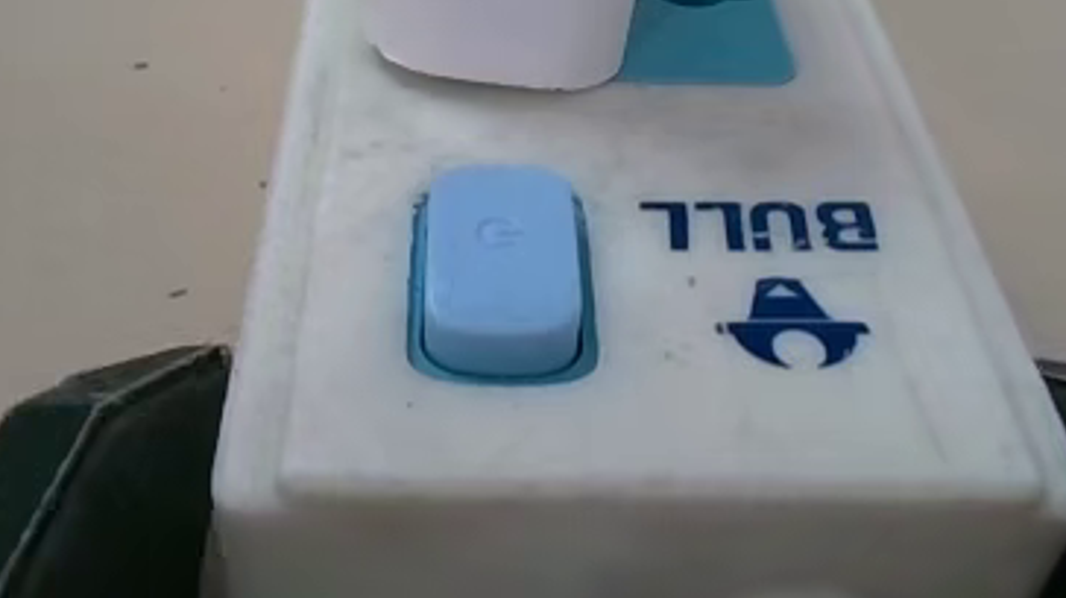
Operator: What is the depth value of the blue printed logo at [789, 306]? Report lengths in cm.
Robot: ~8.2cm
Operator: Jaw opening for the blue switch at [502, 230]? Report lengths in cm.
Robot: ~1.2cm
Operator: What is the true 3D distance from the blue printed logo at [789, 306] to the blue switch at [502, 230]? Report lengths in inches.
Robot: ~0.8in
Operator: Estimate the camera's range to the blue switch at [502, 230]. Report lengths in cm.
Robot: ~8.2cm
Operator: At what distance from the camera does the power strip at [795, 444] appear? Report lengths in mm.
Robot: ~75mm
